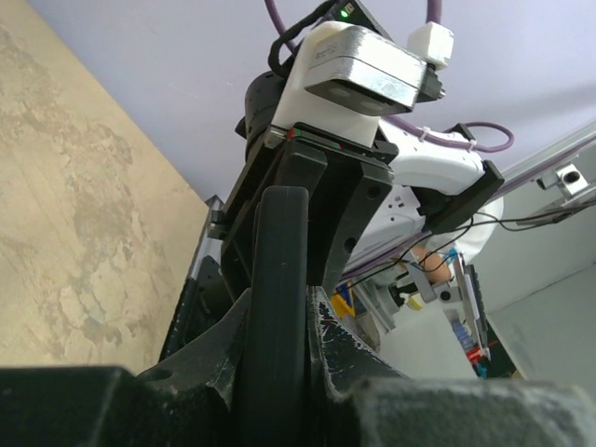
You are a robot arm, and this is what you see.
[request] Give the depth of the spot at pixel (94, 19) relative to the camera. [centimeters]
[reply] 65.6 centimeters
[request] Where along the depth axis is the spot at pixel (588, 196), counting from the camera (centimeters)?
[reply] 73.9 centimeters
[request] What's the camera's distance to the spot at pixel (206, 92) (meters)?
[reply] 0.721 meters
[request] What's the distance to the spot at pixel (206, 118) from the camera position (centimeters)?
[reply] 74.5 centimeters
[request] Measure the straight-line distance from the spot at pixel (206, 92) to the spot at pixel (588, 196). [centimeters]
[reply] 73.8 centimeters
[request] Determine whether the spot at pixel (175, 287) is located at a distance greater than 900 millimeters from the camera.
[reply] no
